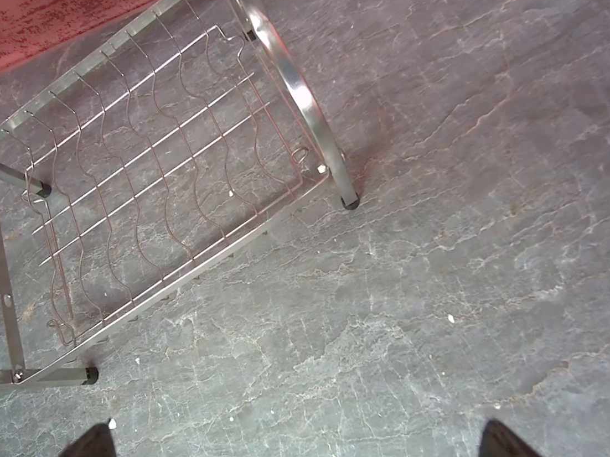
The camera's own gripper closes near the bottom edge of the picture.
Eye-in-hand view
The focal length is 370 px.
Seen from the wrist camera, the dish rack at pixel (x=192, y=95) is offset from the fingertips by 4.7 inches left.
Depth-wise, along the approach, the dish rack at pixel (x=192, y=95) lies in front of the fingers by 15.6 inches.
